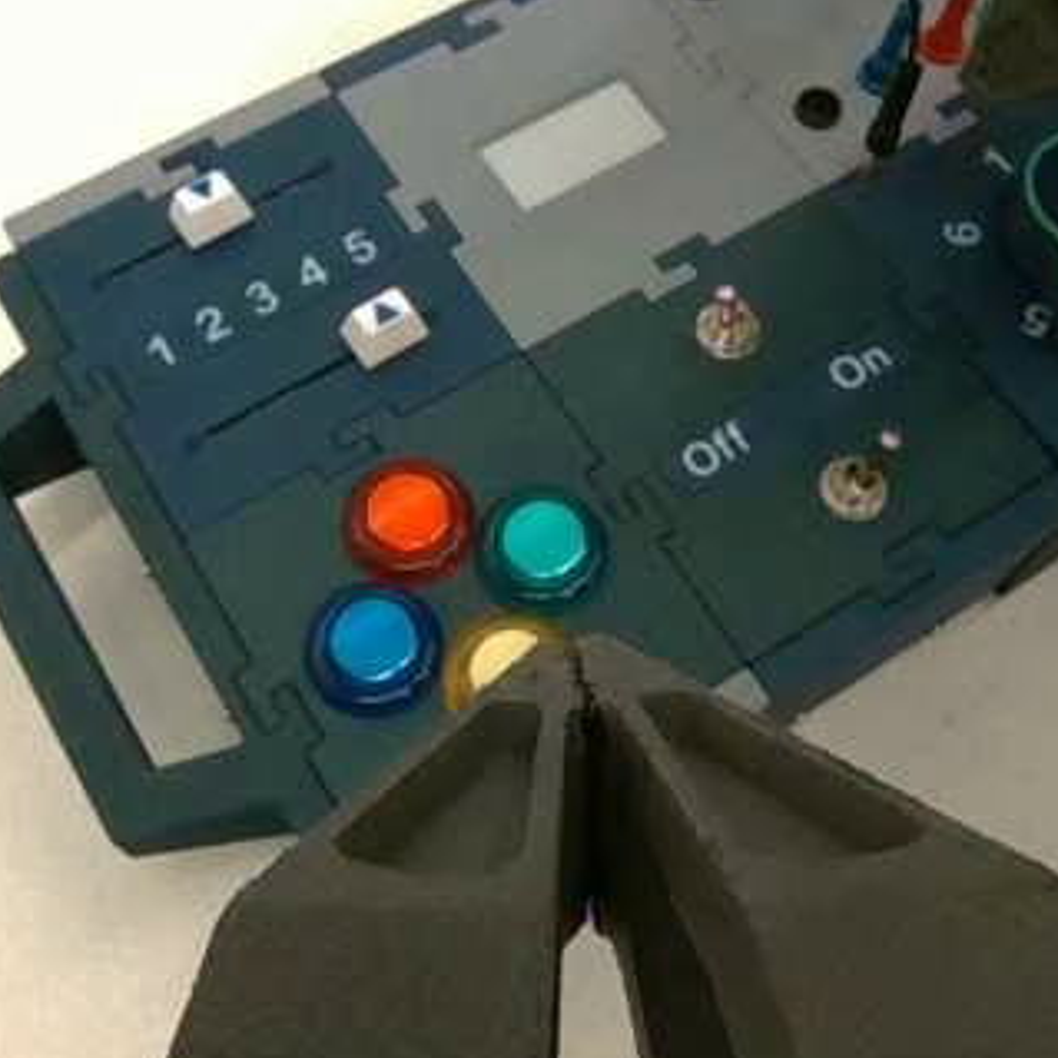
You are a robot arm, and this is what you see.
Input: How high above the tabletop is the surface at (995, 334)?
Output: 7.9 cm
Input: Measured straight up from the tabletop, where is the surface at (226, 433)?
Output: 8.0 cm
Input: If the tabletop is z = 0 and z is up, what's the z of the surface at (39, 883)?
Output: 0.0 cm
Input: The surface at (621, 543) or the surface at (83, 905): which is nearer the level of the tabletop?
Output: the surface at (83, 905)
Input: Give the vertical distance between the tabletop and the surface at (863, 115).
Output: 7.9 cm
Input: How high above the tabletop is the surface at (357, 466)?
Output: 8.0 cm
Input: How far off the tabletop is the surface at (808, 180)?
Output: 7.9 cm
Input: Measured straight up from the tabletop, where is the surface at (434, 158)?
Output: 8.0 cm
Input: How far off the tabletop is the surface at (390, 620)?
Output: 8.7 cm
